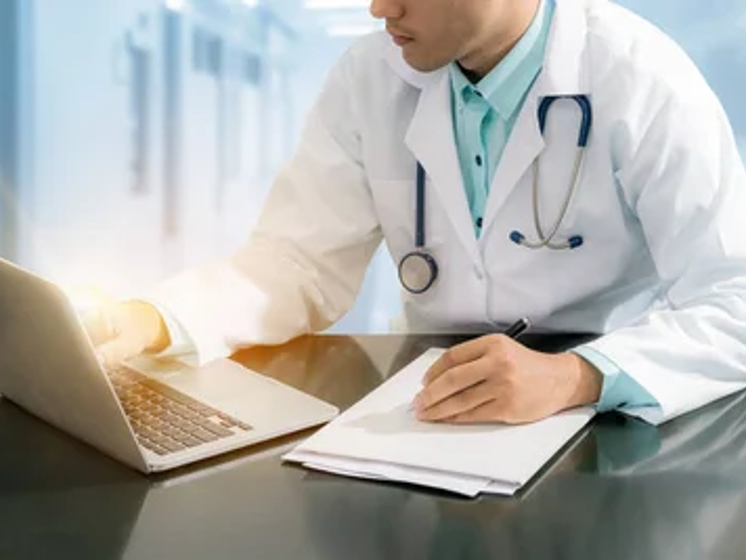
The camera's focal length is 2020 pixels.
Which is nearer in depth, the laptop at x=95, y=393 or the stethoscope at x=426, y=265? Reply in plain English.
Comparing the laptop at x=95, y=393 with the stethoscope at x=426, y=265, the nearer to the camera is the laptop.
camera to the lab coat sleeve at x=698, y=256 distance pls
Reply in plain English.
Relative to the camera, the lab coat sleeve at x=698, y=256 sits at a depth of 1.94 m.
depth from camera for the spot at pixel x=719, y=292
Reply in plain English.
The camera is separated from the spot at pixel x=719, y=292 by 1.89 m.
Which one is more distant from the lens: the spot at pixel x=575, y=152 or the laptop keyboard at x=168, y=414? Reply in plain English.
In terms of distance to the camera, between the spot at pixel x=575, y=152 and the laptop keyboard at x=168, y=414 the larger belongs to the spot at pixel x=575, y=152.
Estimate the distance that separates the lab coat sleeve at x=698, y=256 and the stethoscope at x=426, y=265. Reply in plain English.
Going straight from the lab coat sleeve at x=698, y=256 to the stethoscope at x=426, y=265 covers 0.34 m.
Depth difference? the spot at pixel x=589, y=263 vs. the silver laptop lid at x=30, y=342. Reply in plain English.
The range offset of the spot at pixel x=589, y=263 beyond the silver laptop lid at x=30, y=342 is 0.48 m.
